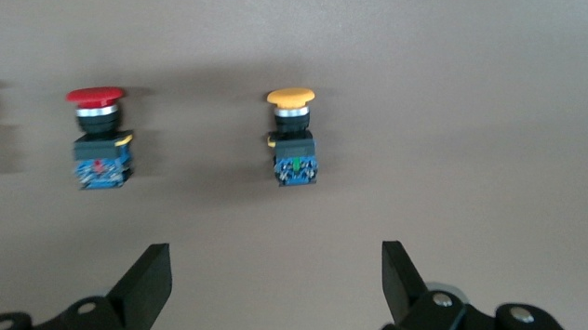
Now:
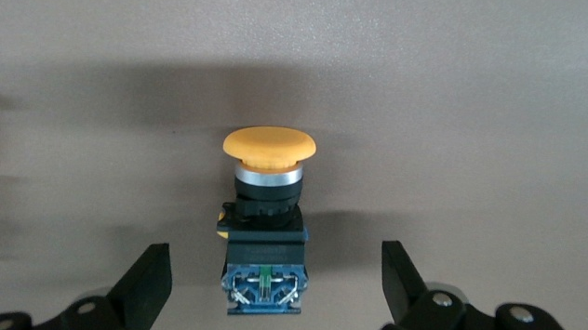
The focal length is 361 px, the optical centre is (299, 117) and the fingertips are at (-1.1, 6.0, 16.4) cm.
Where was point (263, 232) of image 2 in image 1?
[292, 140]
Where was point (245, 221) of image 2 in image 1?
[283, 136]
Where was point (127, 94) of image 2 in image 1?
[206, 79]
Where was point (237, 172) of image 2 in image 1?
[275, 112]
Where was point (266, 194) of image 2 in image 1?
[291, 120]
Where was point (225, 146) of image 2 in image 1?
[268, 99]
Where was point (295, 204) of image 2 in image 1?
[307, 125]
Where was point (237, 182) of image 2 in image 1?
[276, 117]
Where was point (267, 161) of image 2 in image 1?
[290, 103]
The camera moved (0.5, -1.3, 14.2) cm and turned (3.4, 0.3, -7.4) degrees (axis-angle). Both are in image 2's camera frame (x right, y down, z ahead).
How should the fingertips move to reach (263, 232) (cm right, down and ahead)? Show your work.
In image 1: (292, 140)
Lens distortion: small
Without the rotation = (292, 140) rotated by (-3.4, -0.3, 7.4) degrees = (286, 160)
Parallax in y = 160 - 232 = -72 px
Pixels from centre = 160 - 117 = 43 px
Depth = (focal length * move down - pixels from centre * move ahead) / parallax = (361 * (-1.3) - 43 * 14.2) / (-72) = (-469.3 - 610.6) / (-72) = -1079.9 / (-72) = 15.0 cm
Right of the camera = (x - centre x) * depth / focal length = (263 - 299) * 15.0 / 361 = -1.5 cm
Down from the camera = (y - centre y) * depth / focal length = (232 - 117) * 15.0 / 361 = 4.8 cm
From the fingertips = (right, down, depth) - fingertips = (-1.5, 4.8, 15.0) - (-1.1, 6.0, 16.4) = (-0.4, -1.2, -1.4) cm
Between the fingers? maybe
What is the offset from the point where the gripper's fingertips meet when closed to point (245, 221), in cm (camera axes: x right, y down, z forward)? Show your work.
In image 1: (283, 136)
Lens distortion: small
Without the rotation = (283, 136) rotated by (-3.4, -0.3, 7.4) degrees = (277, 155)
Parallax in y = 155 - 221 = -66 px
Pixels from centre = 155 - 117 = 38 px
Depth = (focal length * move down - pixels from centre * move ahead) / parallax = (361 * (-1.3) - 38 * 14.2) / (-66) = (-469.3 - 539.6) / (-66) = -1008.9 / (-66) = 15.3 cm
Right of the camera = (x - centre x) * depth / focal length = (245 - 299) * 15.3 / 361 = -2.3 cm
Down from the camera = (y - centre y) * depth / focal length = (221 - 117) * 15.3 / 361 = 4.4 cm
From the fingertips = (right, down, depth) - fingertips = (-2.3, 4.4, 15.3) - (-1.1, 6.0, 16.4) = (-1.2, -1.6, -1.1) cm
Between the fingers? maybe
